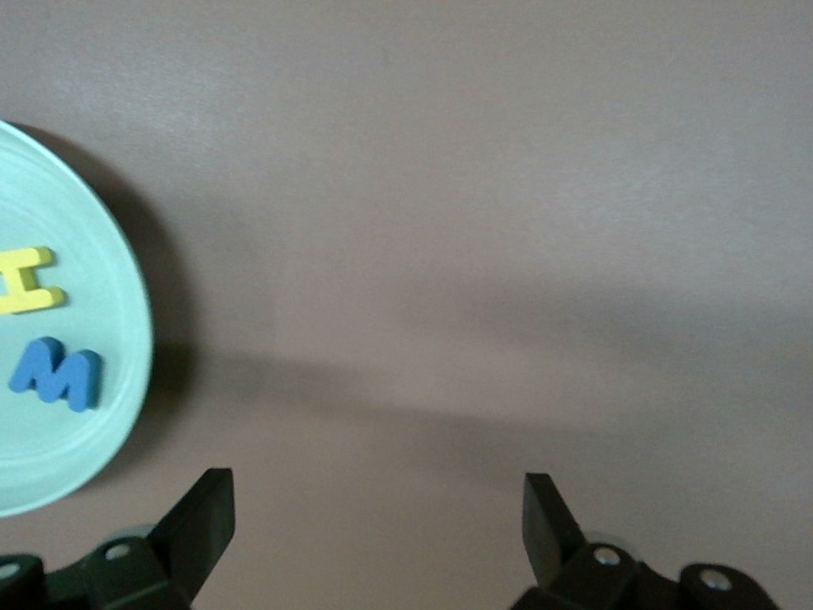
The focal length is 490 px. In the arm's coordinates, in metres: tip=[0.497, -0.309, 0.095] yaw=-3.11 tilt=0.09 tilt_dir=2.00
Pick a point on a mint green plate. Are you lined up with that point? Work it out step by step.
Mint green plate: pixel (55, 447)
Where the gripper would land: (384, 394)
Gap right in the image ≈ -0.174 m
Gap up in the image ≈ -0.022 m
Image right, in the arm's axes = (cos(yaw), sin(yaw)) = (cos(-3.11), sin(-3.11)) = (-1.000, -0.032)
Image up, in the arm's axes = (-sin(yaw), cos(yaw)) = (0.032, -1.000)
Move = gap right × image right + gap up × image up = -0.174 × (-1.000, -0.032) + (-0.022) × (0.032, -1.000) = (0.173, 0.028) m
Goal = tip + move = (0.497, -0.309) + (0.173, 0.028) = (0.670, -0.281) m
Length of the move = √(0.173² + 0.028²) = 0.175 m
Lined up (within 0.02 m)? 0.175 ≥ 0.02, so no
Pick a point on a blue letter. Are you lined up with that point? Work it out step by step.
Blue letter: pixel (57, 378)
Where the gripper would land: (384, 394)
Gap right in the image ≈ -0.164 m
Gap up in the image ≈ 0.018 m
Image right, in the arm's axes = (cos(yaw), sin(yaw)) = (cos(-3.11), sin(-3.11)) = (-1.000, -0.032)
Image up, in the arm's axes = (-sin(yaw), cos(yaw)) = (0.032, -1.000)
Move = gap right × image right + gap up × image up = -0.164 × (-1.000, -0.032) + 0.018 × (0.032, -1.000) = (0.165, -0.013) m
Goal = tip + move = (0.497, -0.309) + (0.165, -0.013) = (0.662, -0.322) m
Length of the move = √(0.165² + (-0.013)²) = 0.166 m
Lined up (within 0.02 m)? 0.166 ≥ 0.02, so no
